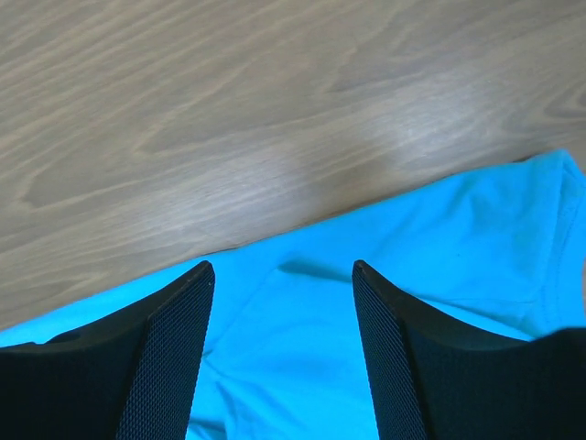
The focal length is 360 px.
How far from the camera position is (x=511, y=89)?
196mm

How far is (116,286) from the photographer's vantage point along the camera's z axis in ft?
0.87

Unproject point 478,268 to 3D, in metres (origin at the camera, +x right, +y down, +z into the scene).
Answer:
(0.109, 0.027, 0.213)

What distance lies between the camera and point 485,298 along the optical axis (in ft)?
0.70

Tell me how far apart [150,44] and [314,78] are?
111 mm

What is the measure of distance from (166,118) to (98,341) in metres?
0.20

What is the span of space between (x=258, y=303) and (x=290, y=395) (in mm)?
68

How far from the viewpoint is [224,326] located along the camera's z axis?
252 millimetres

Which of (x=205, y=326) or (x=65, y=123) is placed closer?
(x=205, y=326)

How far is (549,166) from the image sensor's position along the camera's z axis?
19.5cm

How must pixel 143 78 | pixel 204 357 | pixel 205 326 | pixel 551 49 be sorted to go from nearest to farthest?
pixel 205 326, pixel 551 49, pixel 143 78, pixel 204 357

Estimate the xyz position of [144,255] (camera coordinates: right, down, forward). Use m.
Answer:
(-0.108, 0.024, 0.256)

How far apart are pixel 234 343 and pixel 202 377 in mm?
39

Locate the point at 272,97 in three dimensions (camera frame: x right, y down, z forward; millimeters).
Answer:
(-14, -77, 222)

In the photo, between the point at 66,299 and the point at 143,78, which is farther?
the point at 66,299

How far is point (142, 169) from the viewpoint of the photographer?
246mm

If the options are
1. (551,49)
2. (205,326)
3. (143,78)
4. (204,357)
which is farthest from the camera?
(204,357)

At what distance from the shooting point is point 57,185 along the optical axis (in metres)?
0.26

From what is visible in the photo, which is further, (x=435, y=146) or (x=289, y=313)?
(x=289, y=313)

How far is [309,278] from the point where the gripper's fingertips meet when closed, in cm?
8.8

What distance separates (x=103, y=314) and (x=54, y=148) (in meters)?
0.13

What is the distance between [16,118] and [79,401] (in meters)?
0.28

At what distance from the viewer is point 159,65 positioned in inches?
9.14

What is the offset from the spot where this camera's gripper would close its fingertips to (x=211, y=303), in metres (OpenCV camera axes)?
(-0.028, 0.014, -0.002)

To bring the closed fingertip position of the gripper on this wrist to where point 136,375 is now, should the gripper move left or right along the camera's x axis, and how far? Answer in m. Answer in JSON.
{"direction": "left", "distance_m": 0.030}

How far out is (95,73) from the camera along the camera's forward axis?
0.793 ft

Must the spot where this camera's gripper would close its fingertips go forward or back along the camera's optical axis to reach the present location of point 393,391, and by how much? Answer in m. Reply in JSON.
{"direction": "back", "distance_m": 0.058}
